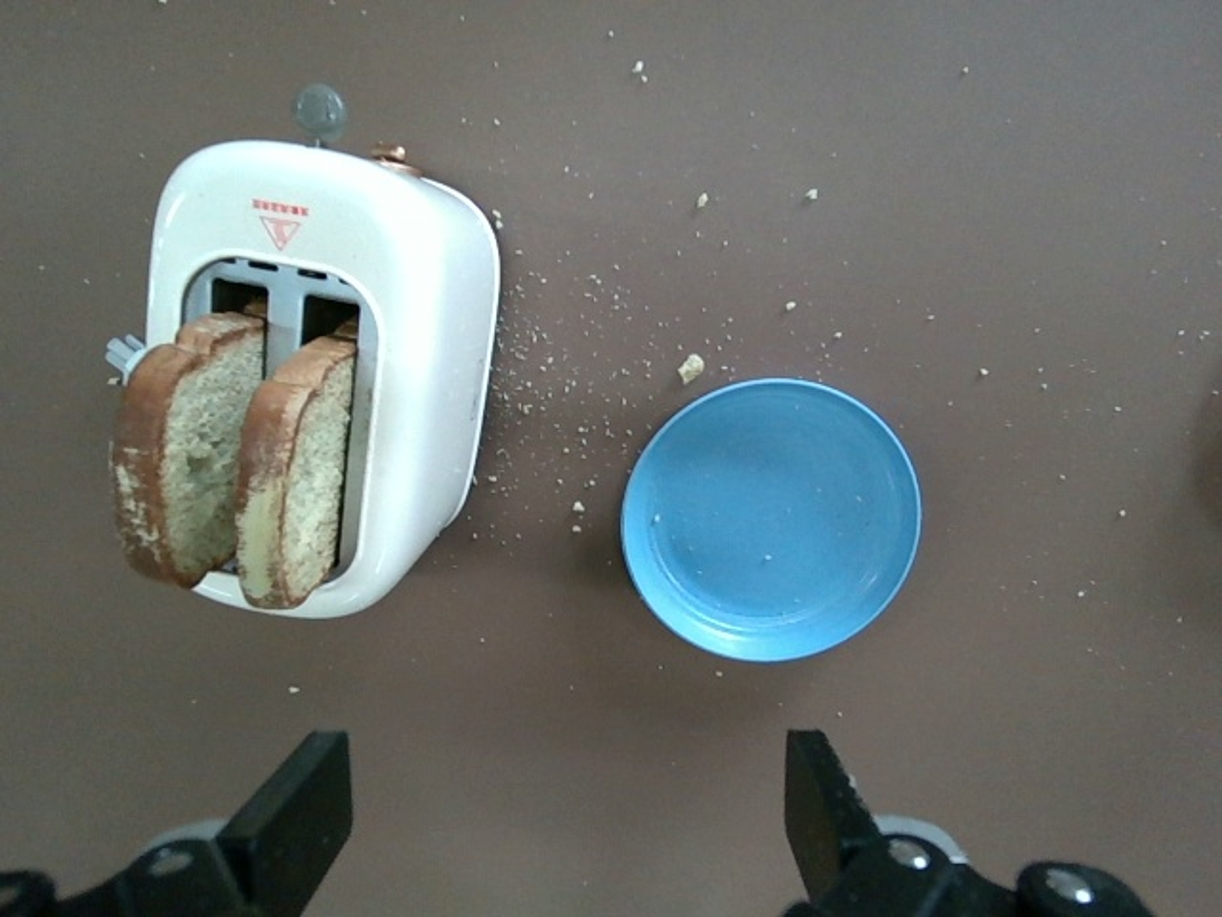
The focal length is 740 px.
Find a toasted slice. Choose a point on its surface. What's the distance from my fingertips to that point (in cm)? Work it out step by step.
Where the fingertips would meet: pixel (570, 746), depth ~ 16.4 cm
Toasted slice: pixel (188, 392), depth ~ 28.3 cm
Ahead = object depth - fingertip depth = 28.3 - 16.4 = 11.9 cm
Right of the fingertips ~ -15.5 cm
Down from the fingertips ~ -9.1 cm
Distance = sqrt(ahead**2 + right**2 + down**2) = sqrt(11.9**2 + (-15.5)**2 + (-9.1)**2) = 21.6 cm
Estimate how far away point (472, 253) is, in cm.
39.4
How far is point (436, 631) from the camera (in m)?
0.539
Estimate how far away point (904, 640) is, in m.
0.535
